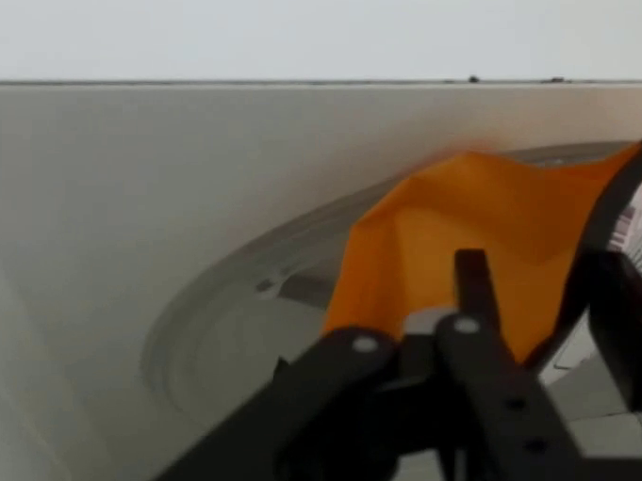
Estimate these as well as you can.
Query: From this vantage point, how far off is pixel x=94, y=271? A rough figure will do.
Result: 21 cm
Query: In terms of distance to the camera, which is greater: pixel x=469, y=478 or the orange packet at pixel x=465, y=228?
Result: the orange packet at pixel x=465, y=228
